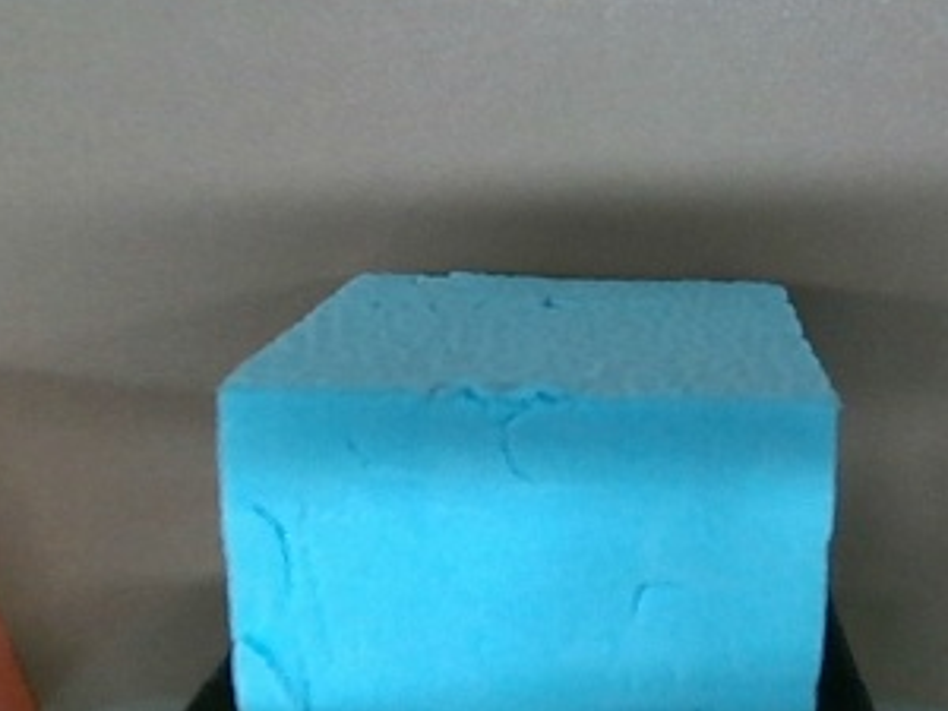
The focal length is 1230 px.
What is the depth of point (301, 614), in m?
0.11
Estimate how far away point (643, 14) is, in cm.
16.8
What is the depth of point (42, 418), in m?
0.18
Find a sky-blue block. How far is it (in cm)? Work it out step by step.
Location: (526, 507)
Edge pixels: (232, 597), (823, 597)
Span in pixels = 823 - 232 = 591 px
True span ≈ 5.5 cm
Depth = focal length · true span / span in pixels = 1230 · 5.5 / 591 = 11.4 cm
